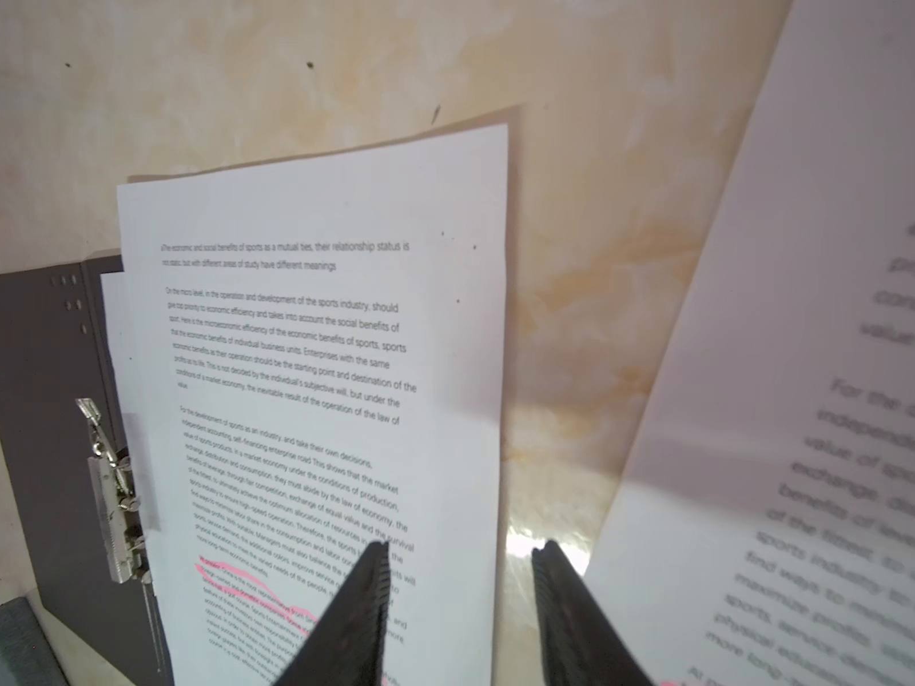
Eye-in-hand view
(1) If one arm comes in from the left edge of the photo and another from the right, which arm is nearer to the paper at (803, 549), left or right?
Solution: right
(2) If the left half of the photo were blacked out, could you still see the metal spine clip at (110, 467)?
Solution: no
